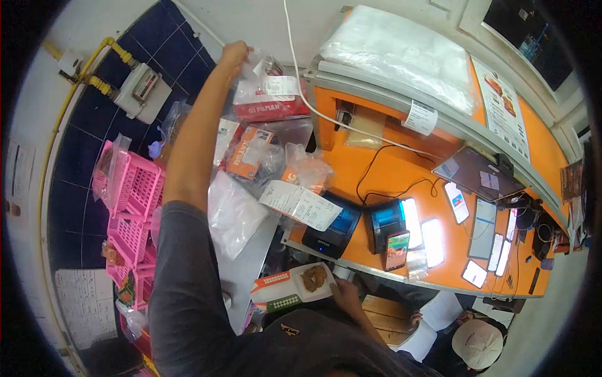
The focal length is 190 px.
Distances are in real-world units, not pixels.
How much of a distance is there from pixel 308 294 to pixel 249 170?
16.92 inches

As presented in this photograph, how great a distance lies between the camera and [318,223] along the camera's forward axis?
19.11 inches

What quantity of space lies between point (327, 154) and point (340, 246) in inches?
12.10

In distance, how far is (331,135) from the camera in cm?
54.7

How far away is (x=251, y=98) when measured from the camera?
49.0cm

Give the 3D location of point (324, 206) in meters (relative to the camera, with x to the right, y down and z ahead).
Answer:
(0.056, 0.049, 0.487)

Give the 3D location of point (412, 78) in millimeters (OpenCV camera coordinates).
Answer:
(193, -190, 259)

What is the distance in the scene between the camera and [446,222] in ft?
1.77

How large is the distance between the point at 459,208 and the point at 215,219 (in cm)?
90.1

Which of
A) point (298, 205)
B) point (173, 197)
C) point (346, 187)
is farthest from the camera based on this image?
point (346, 187)

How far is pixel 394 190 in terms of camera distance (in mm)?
594

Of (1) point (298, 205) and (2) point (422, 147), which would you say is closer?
(1) point (298, 205)

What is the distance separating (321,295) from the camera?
0.53 meters

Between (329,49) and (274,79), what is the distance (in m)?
0.25

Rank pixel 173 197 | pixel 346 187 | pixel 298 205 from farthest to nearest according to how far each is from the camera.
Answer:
pixel 346 187, pixel 298 205, pixel 173 197

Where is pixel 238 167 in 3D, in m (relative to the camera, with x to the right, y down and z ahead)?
(-0.206, -0.065, 0.605)

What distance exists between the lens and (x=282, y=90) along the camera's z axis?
488 millimetres

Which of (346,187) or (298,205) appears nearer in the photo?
(298,205)

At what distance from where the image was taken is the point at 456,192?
554 millimetres

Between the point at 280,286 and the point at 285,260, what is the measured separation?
23.85 inches

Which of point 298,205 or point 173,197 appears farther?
point 298,205

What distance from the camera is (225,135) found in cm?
63.8

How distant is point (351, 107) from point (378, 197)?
318 mm
